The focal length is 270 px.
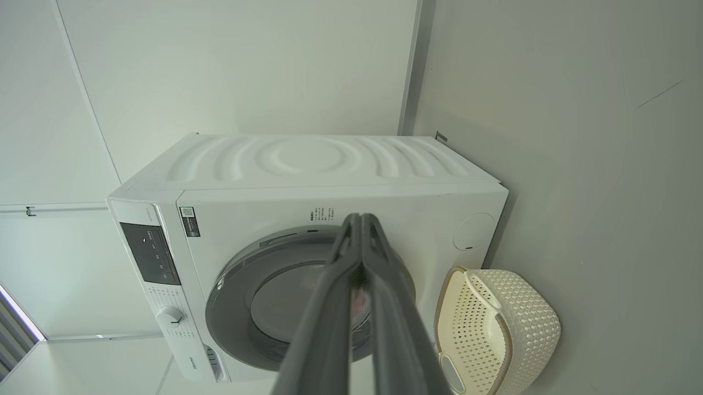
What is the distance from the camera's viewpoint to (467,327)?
617 millimetres

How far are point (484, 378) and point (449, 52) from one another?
2.884ft

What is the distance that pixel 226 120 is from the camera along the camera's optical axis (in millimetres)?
856

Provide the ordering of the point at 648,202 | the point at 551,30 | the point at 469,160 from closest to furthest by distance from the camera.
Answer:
the point at 648,202
the point at 551,30
the point at 469,160

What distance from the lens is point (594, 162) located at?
38.9cm

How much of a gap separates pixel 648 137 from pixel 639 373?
298 millimetres

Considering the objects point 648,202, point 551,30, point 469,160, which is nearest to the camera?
point 648,202

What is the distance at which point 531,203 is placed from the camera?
50.2cm

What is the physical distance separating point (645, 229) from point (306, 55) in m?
0.845

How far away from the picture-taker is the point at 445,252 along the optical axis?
568mm

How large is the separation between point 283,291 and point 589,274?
1.772 feet

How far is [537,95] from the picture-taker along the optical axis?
49.1 cm

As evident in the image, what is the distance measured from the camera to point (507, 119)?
1.858 feet

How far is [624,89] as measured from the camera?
0.347 metres

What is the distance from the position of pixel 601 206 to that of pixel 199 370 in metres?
0.893

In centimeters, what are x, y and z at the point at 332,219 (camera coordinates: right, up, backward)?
(-3.4, -0.1, -50.2)

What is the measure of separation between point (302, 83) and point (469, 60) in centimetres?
47.8

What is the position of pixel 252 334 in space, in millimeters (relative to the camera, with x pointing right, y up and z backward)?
(-223, -267, -616)

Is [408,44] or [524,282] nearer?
[524,282]

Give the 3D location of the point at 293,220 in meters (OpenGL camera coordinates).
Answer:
(-0.105, -0.004, -0.499)

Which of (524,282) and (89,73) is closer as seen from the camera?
(524,282)

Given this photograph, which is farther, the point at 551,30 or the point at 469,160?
the point at 469,160

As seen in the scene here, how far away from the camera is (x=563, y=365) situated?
0.427m
